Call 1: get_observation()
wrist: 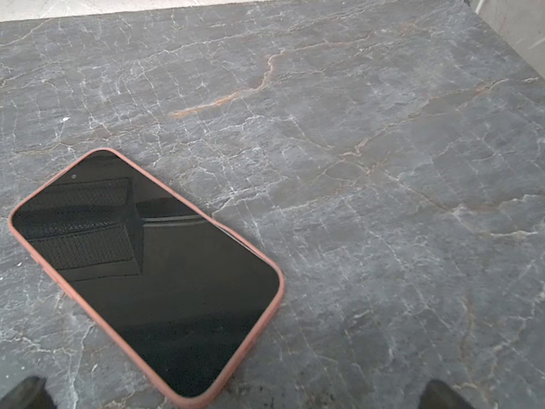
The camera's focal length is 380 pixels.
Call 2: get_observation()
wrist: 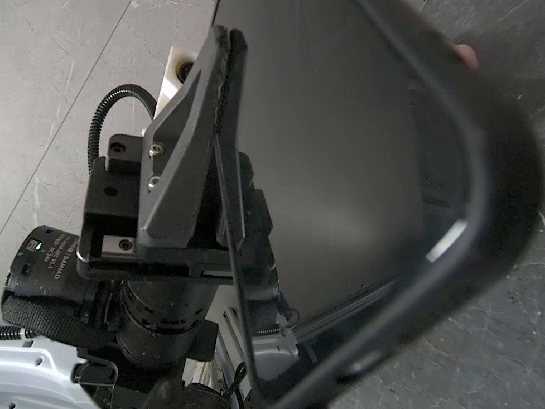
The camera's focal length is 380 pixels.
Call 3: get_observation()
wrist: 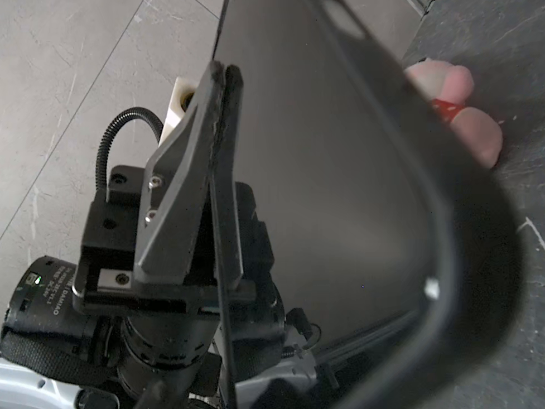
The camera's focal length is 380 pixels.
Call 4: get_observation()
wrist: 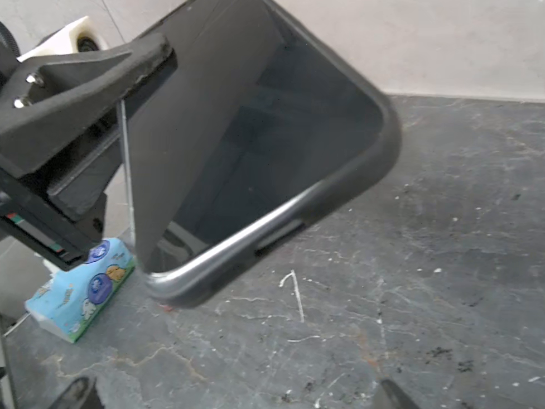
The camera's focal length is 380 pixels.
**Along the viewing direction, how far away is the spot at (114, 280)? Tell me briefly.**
52.8 cm, roughly.

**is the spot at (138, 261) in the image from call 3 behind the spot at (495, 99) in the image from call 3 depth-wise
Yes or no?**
No.

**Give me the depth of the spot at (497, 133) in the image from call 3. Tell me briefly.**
About 38.9 cm from the camera.

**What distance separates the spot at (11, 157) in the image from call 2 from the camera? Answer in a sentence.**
It's roughly 56.4 cm from the lens.

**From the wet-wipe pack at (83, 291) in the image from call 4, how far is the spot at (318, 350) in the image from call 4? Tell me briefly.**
32.1 cm or so.

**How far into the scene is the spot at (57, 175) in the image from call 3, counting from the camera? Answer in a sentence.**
It's roughly 59.2 cm from the lens.

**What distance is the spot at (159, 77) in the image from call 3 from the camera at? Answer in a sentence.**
Its depth is about 62.1 cm.

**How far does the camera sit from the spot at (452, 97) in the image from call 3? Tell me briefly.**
Around 42.2 cm.

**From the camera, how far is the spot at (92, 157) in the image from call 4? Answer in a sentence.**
I'd estimate 14.8 cm.

